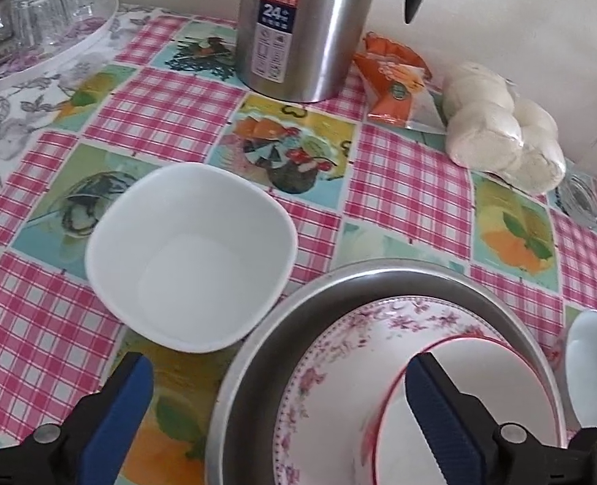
Q1. Where along the depth axis is the steel basin at pixel (244, 387), counting from the camera (inches)? A rough figure will do.
A1. 7 inches.

Q2. I need to know if the surface at (418, 319) is closer than 13 inches to the camera. Answer yes or no.
A2. Yes.

Q3. Which of the white square bowl at pixel (189, 255) and the surface at (117, 265) is at the front, depth-wise?
A3. The surface at (117, 265).

Q4. Where along the depth axis is the orange snack packet at pixel (391, 78), counting from the camera (inches)? A rough figure will do.
A4. 14 inches.

Q5. Which is further into the scene, the surface at (22, 71) or the red-rimmed white bowl at pixel (423, 477)?
A5. The surface at (22, 71).

Q6. Which is the closer of the two, the floral plate at pixel (315, 424) or the surface at (589, 170)?
A6. The floral plate at pixel (315, 424).

Q7. Relative to the camera, is the surface at (128, 165) nearer than the surface at (591, 143)? Answer yes or no.
A7. Yes.

